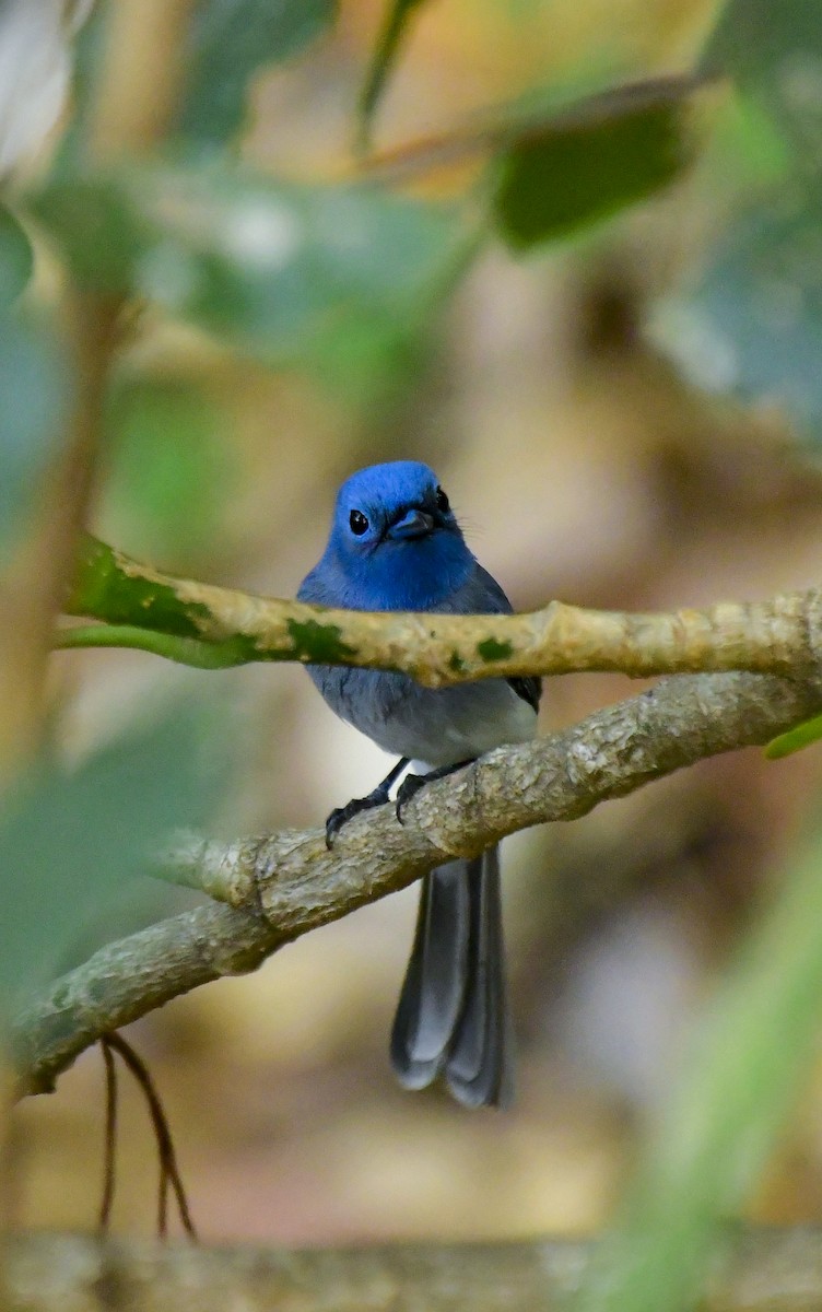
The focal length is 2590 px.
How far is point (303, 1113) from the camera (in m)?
0.837
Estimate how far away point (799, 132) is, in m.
0.325
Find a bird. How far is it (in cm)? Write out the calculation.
Location: (434, 744)
Edges: (392, 460), (471, 1107)
Apparent size = √((471 - 392)² + (1107 - 460)²) = 652 px
Actual size ≈ 15.8 cm
Distance = focal length · actual size / apparent size = 2590 · 15.8 / 652 = 62.8 cm
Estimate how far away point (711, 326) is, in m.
0.335
